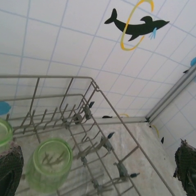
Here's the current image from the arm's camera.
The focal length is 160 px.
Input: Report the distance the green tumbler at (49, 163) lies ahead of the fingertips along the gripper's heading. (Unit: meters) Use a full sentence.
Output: The approach-axis offset between the TCP and the green tumbler at (49, 163) is 0.109 meters.
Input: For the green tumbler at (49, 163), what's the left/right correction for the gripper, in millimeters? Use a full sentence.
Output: Lining my fingers up with the green tumbler at (49, 163) takes a sideways move of 79 millimeters left.
